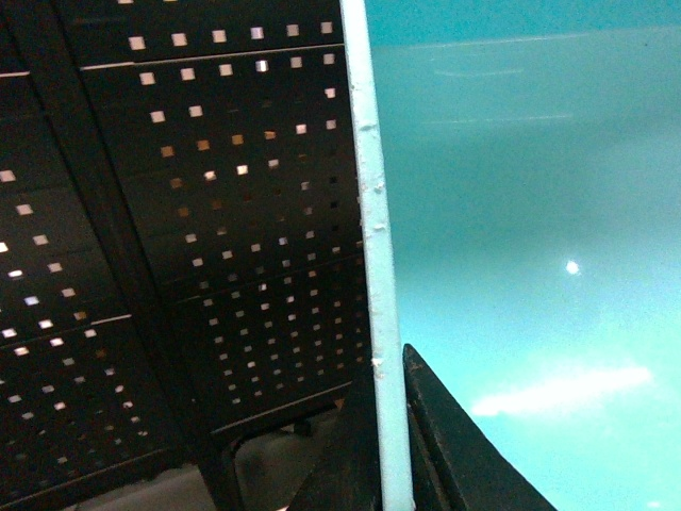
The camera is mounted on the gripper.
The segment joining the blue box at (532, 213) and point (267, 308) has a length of 50.3 centimetres.
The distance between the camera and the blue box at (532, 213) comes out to 17.6 centimetres.
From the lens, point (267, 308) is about 63.1 centimetres away.
